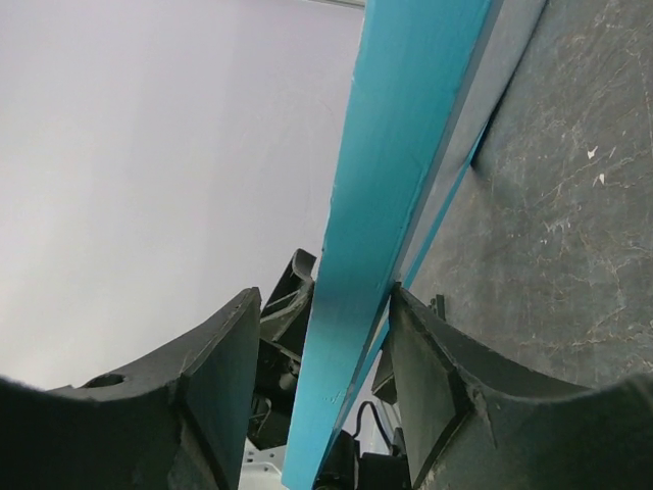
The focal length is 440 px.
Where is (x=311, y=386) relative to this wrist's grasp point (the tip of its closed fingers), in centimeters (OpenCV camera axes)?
(-0.5, 4.0, 2.8)

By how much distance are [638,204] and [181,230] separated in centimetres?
76.8

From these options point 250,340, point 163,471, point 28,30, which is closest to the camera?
point 163,471

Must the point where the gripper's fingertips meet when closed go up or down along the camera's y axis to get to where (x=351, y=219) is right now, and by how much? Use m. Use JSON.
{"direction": "up", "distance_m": 0.024}

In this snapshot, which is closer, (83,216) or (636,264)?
(636,264)

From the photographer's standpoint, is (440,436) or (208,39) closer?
(440,436)

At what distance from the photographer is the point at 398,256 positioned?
12.2 centimetres

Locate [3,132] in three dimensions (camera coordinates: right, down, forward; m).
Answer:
(-0.621, -0.217, 0.844)

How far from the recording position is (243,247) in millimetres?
869

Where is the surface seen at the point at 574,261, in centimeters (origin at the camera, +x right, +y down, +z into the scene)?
(17.3, 1.2, 30.4)

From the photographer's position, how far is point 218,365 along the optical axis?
90 millimetres

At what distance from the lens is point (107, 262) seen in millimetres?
861

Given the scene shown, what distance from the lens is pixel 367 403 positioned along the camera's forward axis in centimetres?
78.6

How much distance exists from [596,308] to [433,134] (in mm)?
236

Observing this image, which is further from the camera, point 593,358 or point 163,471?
point 593,358

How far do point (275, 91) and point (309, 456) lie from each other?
76.2 cm

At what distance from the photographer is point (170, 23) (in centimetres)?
84.7

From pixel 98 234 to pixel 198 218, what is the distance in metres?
0.197

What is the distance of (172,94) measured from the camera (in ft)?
2.798

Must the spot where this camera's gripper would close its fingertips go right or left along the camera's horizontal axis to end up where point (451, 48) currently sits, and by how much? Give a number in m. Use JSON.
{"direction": "right", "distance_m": 0.026}

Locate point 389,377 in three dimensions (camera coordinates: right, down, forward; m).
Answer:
(0.051, 0.108, 0.359)

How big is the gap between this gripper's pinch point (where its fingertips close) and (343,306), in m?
0.011

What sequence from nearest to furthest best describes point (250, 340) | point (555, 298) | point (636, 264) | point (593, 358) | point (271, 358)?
point (250, 340), point (636, 264), point (593, 358), point (555, 298), point (271, 358)

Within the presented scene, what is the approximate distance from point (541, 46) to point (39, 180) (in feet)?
2.880

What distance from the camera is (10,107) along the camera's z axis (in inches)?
33.20

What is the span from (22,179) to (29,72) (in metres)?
0.203

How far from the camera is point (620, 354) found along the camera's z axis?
246 mm
